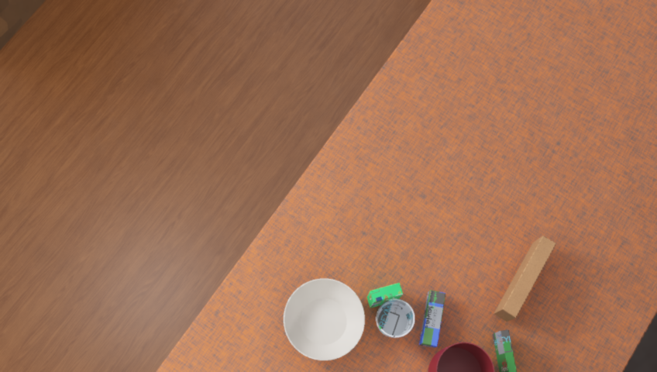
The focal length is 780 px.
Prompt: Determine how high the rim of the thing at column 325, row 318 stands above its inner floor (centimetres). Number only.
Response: 2.9

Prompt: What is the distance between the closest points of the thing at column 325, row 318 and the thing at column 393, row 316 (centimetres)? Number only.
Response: 1.5

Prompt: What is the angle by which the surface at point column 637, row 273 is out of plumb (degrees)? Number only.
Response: 90

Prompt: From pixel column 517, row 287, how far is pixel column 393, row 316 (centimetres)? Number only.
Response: 16.7

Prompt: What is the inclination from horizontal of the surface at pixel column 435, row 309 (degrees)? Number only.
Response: 0

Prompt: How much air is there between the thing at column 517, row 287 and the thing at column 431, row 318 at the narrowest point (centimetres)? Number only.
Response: 7.1

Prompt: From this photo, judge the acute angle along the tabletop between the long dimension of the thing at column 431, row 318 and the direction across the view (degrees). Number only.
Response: 79

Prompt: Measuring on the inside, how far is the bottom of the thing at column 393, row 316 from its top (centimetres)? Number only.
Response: 3.6

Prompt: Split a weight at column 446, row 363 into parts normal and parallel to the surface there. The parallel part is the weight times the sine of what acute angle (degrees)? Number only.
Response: 0

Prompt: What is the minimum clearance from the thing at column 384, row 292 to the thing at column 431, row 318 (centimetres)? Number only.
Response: 3.8

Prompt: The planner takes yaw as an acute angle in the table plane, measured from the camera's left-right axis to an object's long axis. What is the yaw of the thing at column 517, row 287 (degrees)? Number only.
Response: 58

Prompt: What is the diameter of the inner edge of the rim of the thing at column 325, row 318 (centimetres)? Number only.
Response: 10.3

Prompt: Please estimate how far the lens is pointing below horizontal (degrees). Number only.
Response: 74

